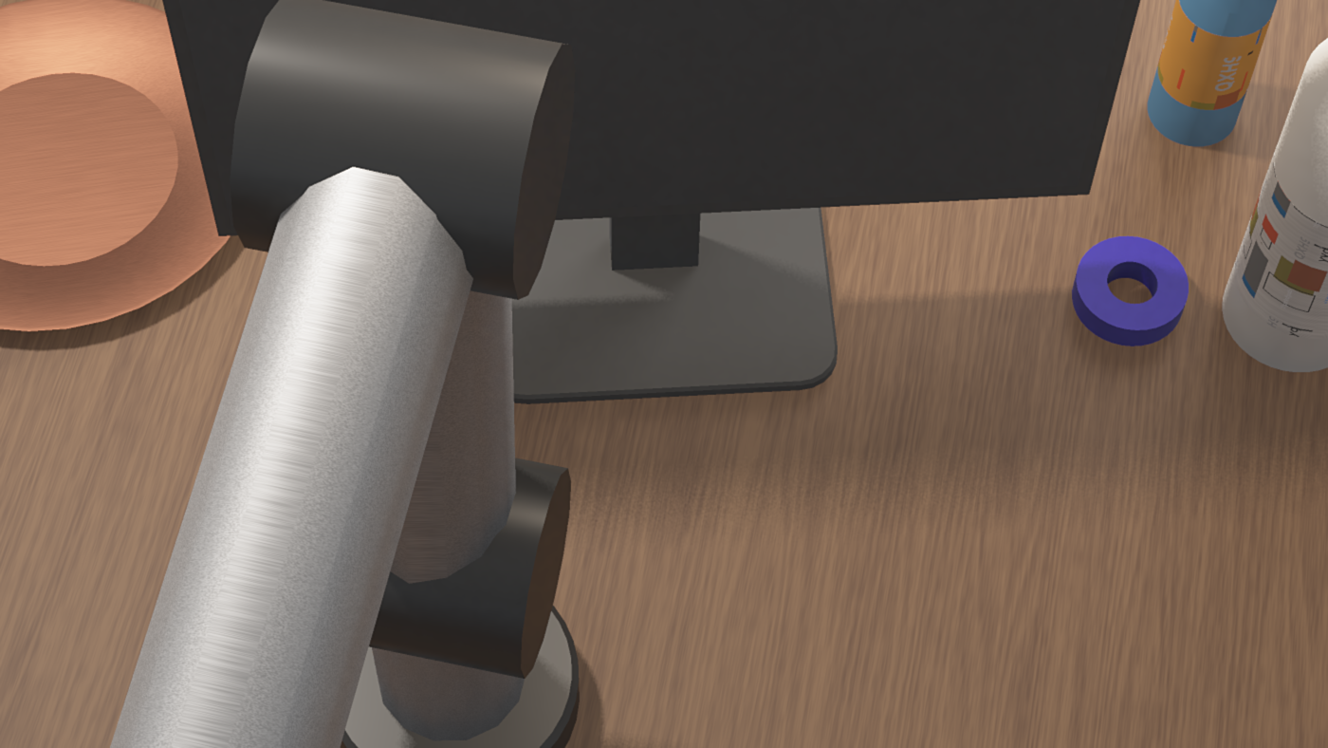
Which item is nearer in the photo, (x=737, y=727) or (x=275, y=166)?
(x=275, y=166)

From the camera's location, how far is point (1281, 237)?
1526 millimetres

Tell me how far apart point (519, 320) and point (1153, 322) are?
39.6 centimetres

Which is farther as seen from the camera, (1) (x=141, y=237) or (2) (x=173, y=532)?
(1) (x=141, y=237)

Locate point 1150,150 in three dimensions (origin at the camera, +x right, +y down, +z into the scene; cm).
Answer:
(32.1, -14.7, 171.0)

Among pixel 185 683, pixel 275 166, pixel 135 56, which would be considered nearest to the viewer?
pixel 185 683

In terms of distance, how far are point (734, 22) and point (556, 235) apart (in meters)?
0.278

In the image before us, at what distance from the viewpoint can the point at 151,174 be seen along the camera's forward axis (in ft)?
5.527

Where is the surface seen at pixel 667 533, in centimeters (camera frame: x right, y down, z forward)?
(0.2, 9.6, 155.7)

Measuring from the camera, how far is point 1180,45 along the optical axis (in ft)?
5.391

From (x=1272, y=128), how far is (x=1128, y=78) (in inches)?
3.97

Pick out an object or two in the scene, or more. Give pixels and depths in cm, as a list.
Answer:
- monitor (737, 144): 152.0 cm

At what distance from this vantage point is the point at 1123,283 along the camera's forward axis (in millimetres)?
1655

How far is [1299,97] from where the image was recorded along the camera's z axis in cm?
145.7

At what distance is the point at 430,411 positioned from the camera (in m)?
1.040

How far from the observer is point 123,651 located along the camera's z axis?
4.963 ft

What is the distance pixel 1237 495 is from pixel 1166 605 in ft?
0.294

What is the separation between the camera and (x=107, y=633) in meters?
1.519
